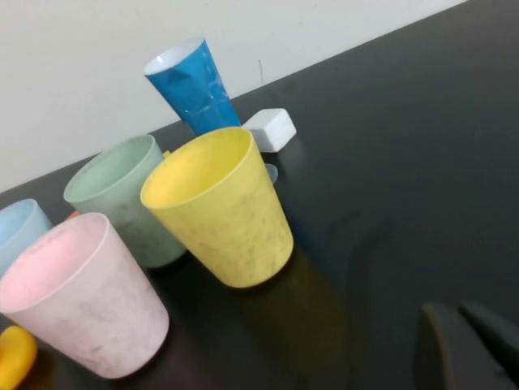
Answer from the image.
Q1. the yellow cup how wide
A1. about 6.6 centimetres

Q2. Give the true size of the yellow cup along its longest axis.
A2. about 10.6 centimetres

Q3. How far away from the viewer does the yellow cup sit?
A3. about 26.5 centimetres

